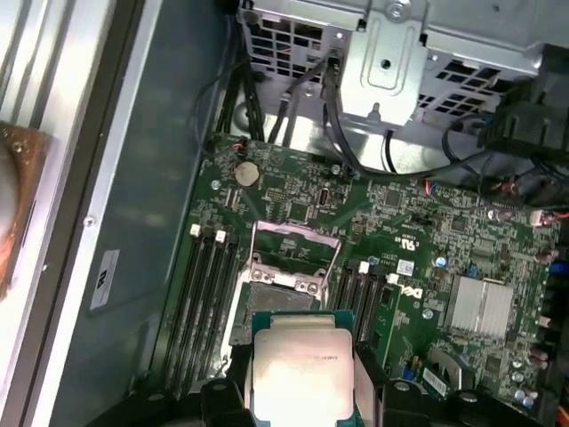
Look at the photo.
To slide the finned silver heatsink at column 481, row 302 away from the centre of the photo, which side of it should I push, left or right? left
Dragging the finned silver heatsink at column 481, row 302 to the right in the image: toward the centre or away from the centre? away from the centre
If the green motherboard at column 418, row 257 must leave the photo by the nearest side, which way does it travel, right or left? right
Want the green motherboard at column 418, row 257 closer to the image centre? Push it from which side, left or right? right
